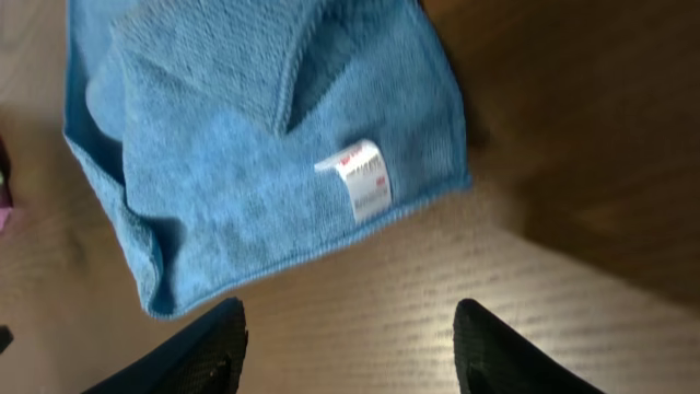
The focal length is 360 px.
Tell me which way the cloth @ (224,89) should move sideways to be centred in the frame.
A: right
B: left
A
Tell me whether the cloth @ (224,89) needs to go down or up in the image to reach the white tag.
A: up
B: down
B
left or right: which way does the cloth @ (224,89) go to reach the white tag?
A: right
B: left
A
